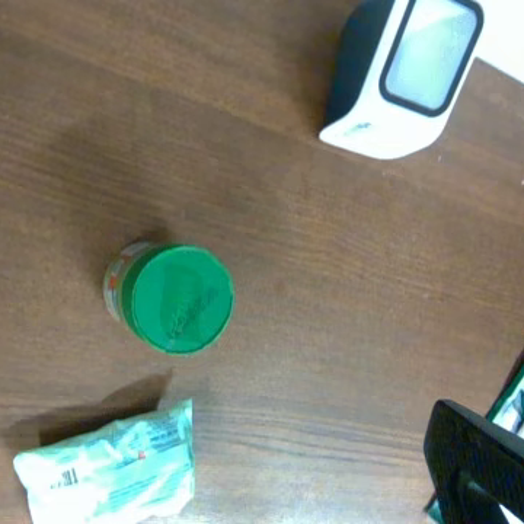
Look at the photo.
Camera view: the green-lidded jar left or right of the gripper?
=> left
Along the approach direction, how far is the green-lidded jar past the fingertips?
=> about 6.8 inches
